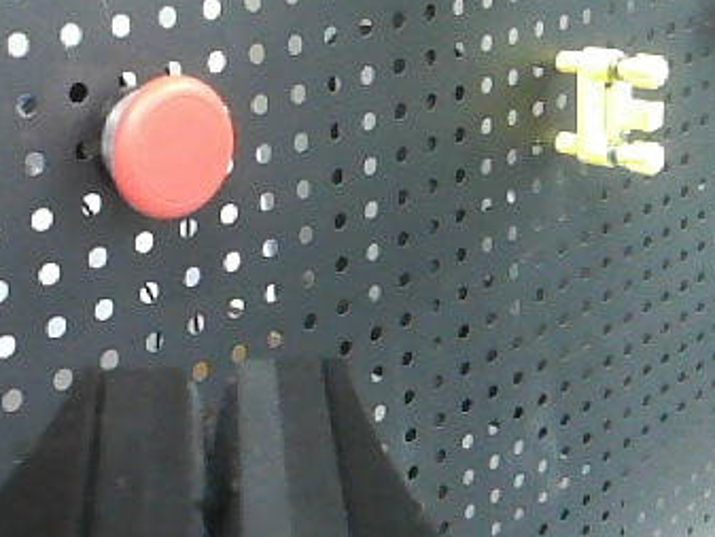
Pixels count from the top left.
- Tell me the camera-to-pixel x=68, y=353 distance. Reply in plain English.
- Depth: 29.2 cm.
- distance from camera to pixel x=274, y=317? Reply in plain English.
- Approximately 34.6 cm.
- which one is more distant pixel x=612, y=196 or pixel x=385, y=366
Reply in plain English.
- Pixel x=612, y=196, it's more distant.
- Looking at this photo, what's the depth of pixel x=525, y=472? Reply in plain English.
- 46.9 cm from the camera.
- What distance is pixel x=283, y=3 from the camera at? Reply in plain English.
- Roughly 32.0 cm from the viewpoint.
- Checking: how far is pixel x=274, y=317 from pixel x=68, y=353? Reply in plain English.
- approx 7.7 cm
